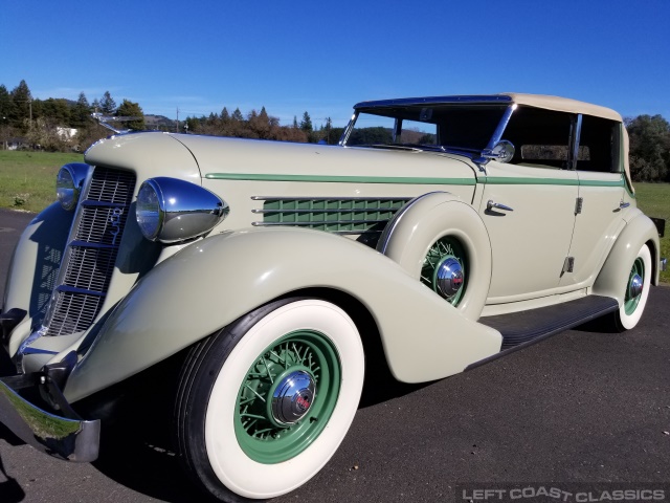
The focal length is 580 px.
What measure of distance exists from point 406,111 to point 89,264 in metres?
2.80

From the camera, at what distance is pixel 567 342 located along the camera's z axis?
457 cm

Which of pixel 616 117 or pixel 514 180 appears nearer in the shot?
pixel 514 180

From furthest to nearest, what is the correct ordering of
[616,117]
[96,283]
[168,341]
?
[616,117] → [96,283] → [168,341]

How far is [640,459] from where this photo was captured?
275cm

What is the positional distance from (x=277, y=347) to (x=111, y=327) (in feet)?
2.11

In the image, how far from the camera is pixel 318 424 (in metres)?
2.49

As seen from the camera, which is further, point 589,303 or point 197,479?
point 589,303

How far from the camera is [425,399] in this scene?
132 inches

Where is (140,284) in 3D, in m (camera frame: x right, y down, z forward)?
(-0.76, 0.13, 2.26)

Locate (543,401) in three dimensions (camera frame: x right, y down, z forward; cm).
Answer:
(122, 88, 339)

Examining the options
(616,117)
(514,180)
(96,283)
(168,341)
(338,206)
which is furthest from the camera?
(616,117)

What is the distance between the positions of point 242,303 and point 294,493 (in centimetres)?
88

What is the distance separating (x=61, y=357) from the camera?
2322mm

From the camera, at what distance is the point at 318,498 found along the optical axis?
7.72 feet

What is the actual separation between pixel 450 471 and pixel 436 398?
31.9 inches

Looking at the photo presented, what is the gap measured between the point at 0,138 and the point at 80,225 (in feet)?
294

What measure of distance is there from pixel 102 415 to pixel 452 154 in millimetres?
2699

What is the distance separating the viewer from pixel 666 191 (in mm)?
31156

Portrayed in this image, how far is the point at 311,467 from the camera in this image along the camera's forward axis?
7.84 feet

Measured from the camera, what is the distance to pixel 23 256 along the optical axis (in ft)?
10.9

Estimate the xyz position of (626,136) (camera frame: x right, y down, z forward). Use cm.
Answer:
(248, -98, 494)

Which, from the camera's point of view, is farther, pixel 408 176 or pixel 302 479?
pixel 408 176
